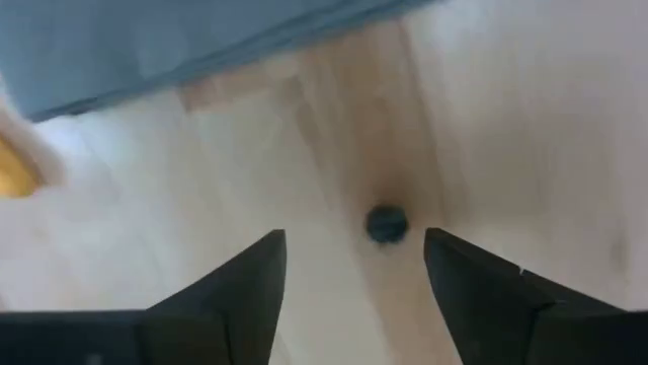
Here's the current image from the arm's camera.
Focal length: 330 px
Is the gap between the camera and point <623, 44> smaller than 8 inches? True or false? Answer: True
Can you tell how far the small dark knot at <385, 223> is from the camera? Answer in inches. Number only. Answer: 4.7
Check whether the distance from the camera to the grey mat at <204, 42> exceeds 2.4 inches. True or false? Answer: True
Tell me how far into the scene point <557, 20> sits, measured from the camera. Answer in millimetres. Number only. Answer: 93
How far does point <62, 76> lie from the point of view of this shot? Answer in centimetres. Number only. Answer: 10.9
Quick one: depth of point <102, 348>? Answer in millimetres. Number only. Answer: 36
